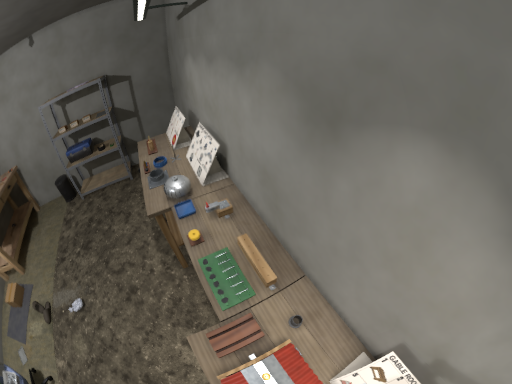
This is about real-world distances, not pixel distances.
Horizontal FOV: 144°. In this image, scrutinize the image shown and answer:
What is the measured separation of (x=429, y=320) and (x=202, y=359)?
77.6cm

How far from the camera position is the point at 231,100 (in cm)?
94.3

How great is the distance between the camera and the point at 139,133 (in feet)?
8.51

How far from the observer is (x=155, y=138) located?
5.990 feet

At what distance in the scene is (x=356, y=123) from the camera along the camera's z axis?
408 mm

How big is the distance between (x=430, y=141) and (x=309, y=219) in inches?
19.82

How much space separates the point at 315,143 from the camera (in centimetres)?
55.6

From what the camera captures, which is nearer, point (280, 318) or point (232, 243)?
point (280, 318)

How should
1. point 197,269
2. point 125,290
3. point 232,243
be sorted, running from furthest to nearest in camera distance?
1. point 125,290
2. point 232,243
3. point 197,269

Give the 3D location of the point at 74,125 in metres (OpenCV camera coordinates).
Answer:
(-2.257, -0.827, 1.712)

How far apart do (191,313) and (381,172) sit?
1.61 metres

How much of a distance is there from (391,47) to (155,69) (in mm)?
2850

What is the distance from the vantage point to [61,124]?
1.77 metres

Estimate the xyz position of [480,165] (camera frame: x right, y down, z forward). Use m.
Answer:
(0.372, -0.044, 0.184)

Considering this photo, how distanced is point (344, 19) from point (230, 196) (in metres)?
1.08

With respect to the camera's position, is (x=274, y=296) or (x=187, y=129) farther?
(x=187, y=129)

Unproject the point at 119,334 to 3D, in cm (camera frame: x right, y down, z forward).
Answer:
(-113.3, 118.2, 111.8)

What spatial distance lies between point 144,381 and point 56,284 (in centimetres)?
146.3

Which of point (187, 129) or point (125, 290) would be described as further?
point (187, 129)

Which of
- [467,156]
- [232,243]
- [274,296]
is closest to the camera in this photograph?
[467,156]

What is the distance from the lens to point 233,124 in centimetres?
102.4

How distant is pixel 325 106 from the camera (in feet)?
1.54

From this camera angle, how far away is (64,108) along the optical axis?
168.5 cm
